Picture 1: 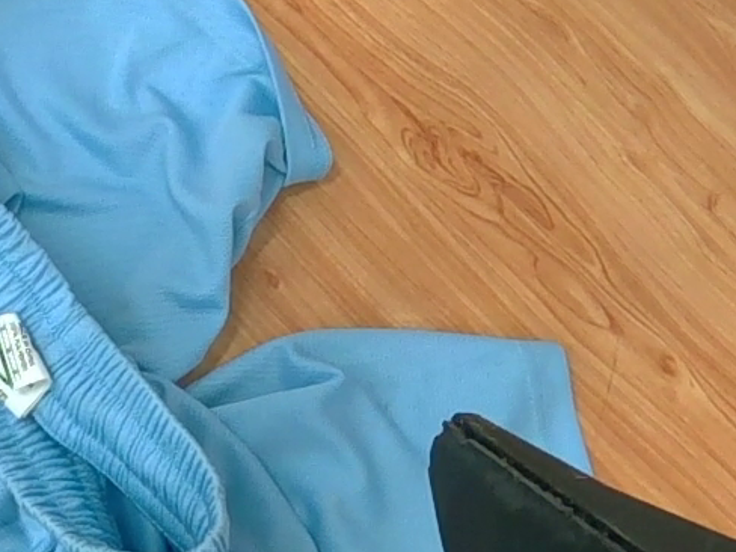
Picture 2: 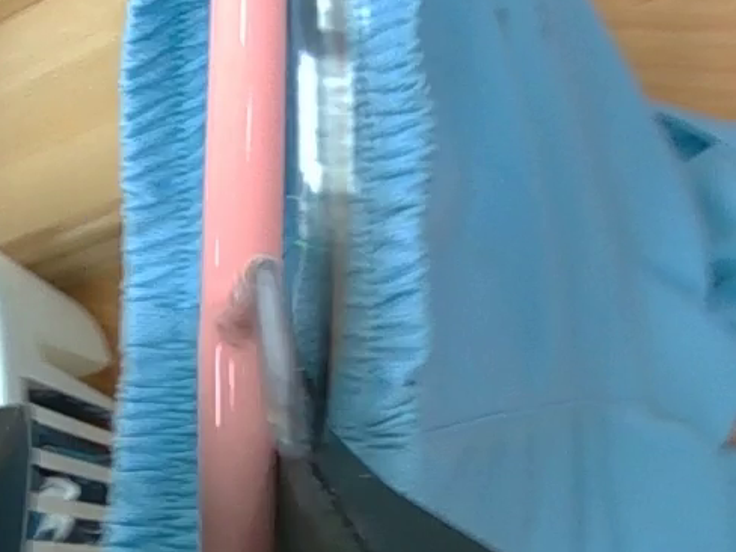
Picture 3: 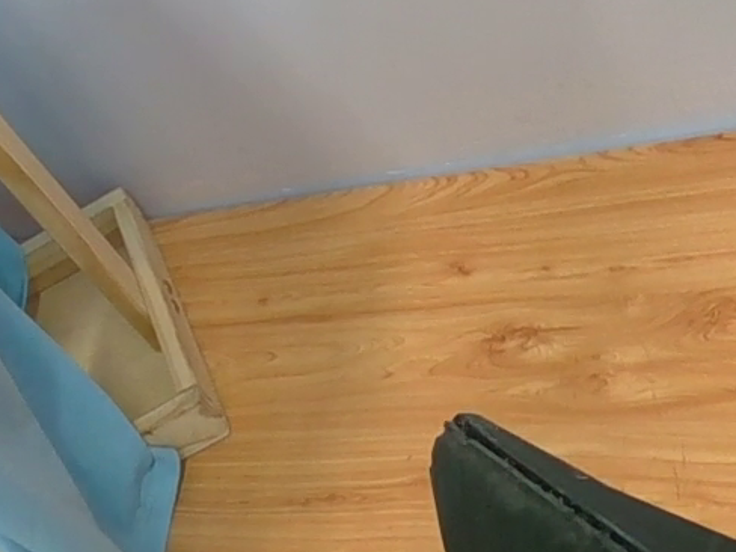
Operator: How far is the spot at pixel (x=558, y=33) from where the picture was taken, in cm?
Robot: Approximately 67.6 cm.
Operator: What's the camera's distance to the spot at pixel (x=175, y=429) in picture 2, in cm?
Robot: Approximately 14.7 cm.
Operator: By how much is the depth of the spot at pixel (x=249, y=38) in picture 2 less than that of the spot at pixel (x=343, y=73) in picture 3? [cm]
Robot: 56.0 cm.
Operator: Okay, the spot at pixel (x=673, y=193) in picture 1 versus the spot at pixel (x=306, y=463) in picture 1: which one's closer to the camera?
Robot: The spot at pixel (x=306, y=463) in picture 1.
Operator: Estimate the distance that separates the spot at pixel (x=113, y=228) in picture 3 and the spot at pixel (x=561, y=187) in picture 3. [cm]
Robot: Approximately 35.0 cm.
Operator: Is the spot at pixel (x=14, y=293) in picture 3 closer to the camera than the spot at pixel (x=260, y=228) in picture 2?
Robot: Nope.
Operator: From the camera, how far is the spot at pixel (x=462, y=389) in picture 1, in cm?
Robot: Approximately 44.9 cm.
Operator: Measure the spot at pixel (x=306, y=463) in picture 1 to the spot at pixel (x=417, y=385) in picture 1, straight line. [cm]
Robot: Approximately 6.5 cm.
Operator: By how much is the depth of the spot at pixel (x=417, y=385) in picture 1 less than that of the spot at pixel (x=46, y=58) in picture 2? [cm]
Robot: 22.6 cm.
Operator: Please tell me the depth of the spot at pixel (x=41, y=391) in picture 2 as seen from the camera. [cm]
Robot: Approximately 46.5 cm.
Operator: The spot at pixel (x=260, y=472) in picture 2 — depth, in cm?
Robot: Approximately 13.3 cm.
